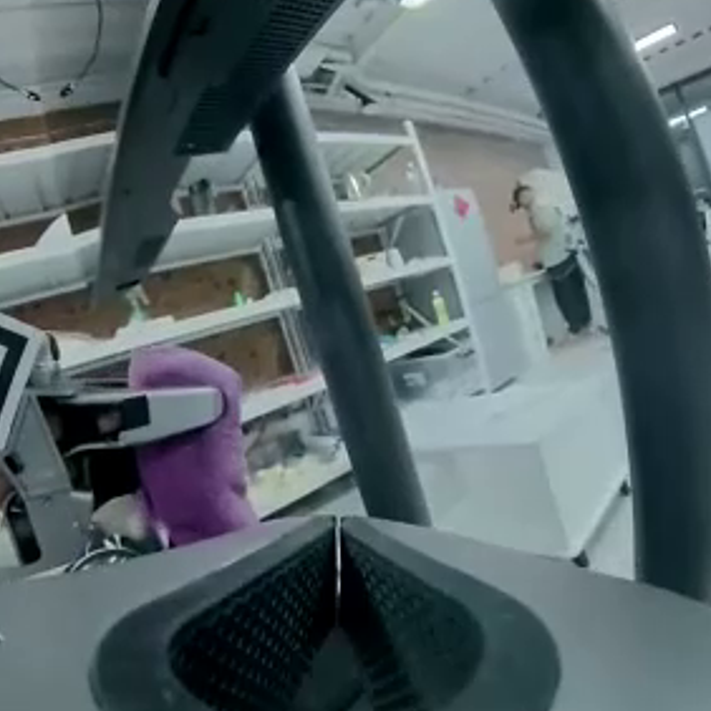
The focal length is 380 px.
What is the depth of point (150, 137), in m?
0.203
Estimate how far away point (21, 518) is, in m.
0.169
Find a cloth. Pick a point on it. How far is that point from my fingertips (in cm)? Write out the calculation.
Where the fingertips would meet: pixel (321, 508), depth ≈ 10.7 cm
Cloth: pixel (190, 465), depth ≈ 24.1 cm
Ahead = object depth − fingertip depth = 24.1 − 10.7 = 13.4 cm
Right of the fingertips ≈ -9.8 cm
Down from the fingertips ≈ 4.0 cm
Straight-line distance = √(ahead² + right² + down²) = √(13.4² + (-9.8)² + 4.0²) = 17.1 cm
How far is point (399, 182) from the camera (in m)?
2.681
